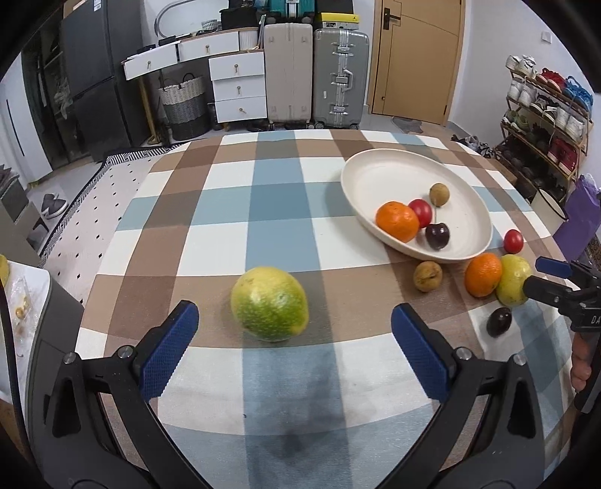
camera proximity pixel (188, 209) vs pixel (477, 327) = pixel (477, 327)
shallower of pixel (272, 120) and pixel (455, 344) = pixel (455, 344)
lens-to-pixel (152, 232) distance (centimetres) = 27.3
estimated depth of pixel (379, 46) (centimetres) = 155.5
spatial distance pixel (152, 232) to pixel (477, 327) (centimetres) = 41.8
